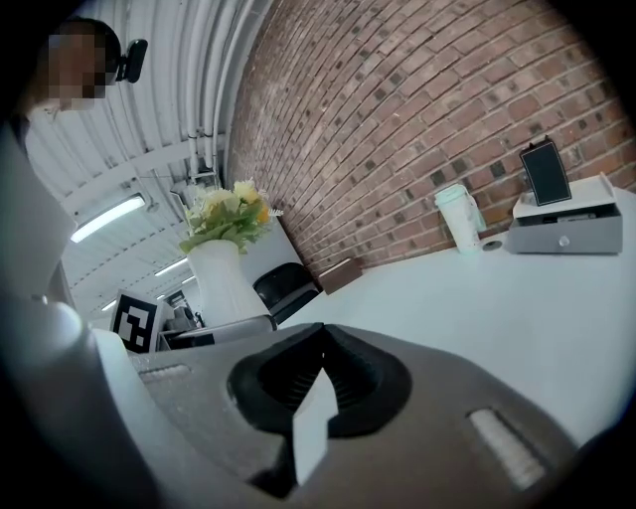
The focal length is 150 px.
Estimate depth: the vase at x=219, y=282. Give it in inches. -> ~6.5 in
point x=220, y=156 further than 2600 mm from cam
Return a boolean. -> false
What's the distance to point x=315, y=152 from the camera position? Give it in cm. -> ~67.9 cm
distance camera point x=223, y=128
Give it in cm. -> ~131.5 cm
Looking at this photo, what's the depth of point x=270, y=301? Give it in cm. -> ~88.4 cm
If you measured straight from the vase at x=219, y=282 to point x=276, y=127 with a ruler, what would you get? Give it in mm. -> ~1038 mm
